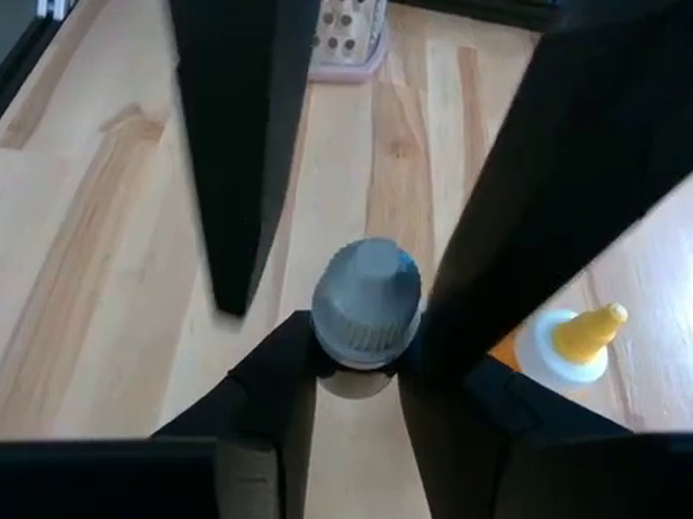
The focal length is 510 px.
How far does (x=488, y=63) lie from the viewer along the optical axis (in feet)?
1.398

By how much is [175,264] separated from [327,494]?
0.137 m

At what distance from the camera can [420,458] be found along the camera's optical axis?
0.303 feet

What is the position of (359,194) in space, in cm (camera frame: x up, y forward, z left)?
(4.1, 32.2, -0.7)

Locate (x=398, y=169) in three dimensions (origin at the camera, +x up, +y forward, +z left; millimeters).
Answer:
(60, 340, -34)

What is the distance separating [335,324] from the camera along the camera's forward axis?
7.9cm

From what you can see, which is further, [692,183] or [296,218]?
[692,183]

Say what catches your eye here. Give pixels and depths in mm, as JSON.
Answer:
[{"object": "yellow squeeze bottle", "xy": [571, 343], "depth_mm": 172}, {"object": "grey ribbed cap", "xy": [366, 297], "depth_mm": 77}]

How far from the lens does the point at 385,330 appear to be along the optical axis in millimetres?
77

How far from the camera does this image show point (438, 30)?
1.446 feet

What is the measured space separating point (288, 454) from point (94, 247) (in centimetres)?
23.6

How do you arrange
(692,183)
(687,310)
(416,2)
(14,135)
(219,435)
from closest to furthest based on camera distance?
(219,435) → (14,135) → (687,310) → (692,183) → (416,2)

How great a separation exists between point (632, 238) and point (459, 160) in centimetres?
12.6

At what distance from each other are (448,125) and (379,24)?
90mm

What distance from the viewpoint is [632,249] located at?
34.3 cm

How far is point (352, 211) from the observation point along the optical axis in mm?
313

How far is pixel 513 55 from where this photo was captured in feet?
1.444

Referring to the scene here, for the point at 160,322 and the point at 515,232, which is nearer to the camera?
the point at 515,232
